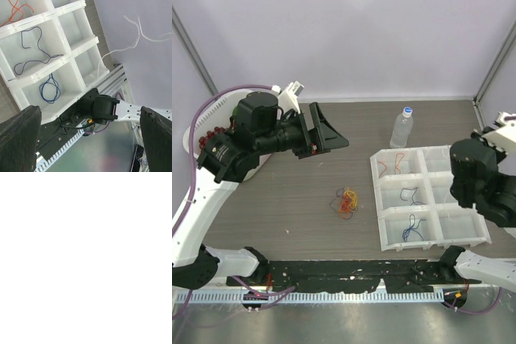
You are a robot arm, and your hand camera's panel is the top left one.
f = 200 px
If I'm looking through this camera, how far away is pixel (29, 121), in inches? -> 4.9 inches
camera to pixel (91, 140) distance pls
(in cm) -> 74.5 centimeters
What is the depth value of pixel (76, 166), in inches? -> 27.0 inches
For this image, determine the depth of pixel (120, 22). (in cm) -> 81.4 centimeters
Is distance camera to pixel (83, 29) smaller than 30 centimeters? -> no
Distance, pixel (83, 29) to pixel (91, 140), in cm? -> 39.4 centimeters
